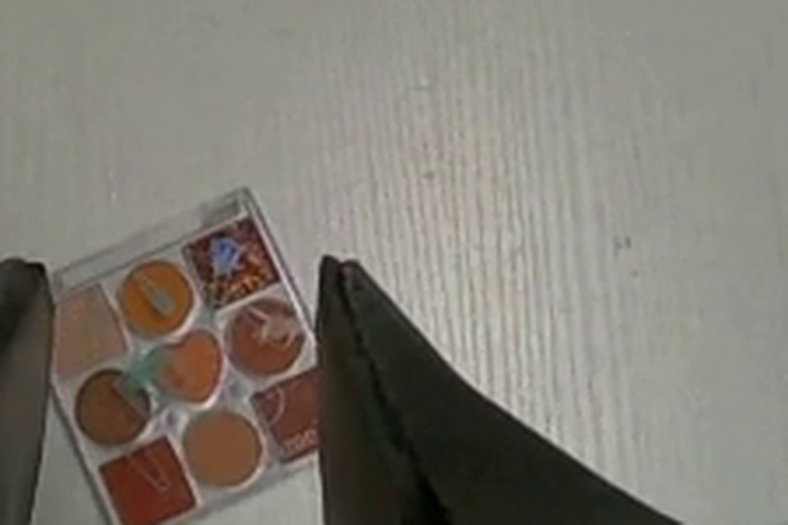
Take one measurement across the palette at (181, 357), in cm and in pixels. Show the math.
Actual span ≈ 6.9 cm
Edge pixels: (130, 242), (242, 495)
Span in pixels = √((242 − 130)² + (495 − 242)²) = 277 px
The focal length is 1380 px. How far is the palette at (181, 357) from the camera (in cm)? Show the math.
Distance from the camera = focal length × actual span ÷ span in pixels = 1380 × 6.9 ÷ 277 = 34.4 cm
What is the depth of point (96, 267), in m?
0.352
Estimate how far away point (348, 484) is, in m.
0.118
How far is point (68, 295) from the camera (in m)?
0.350
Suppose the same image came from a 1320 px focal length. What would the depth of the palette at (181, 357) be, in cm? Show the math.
Distance from the camera = focal length × actual span ÷ span in pixels = 1320 × 6.9 ÷ 277 = 32.9 cm
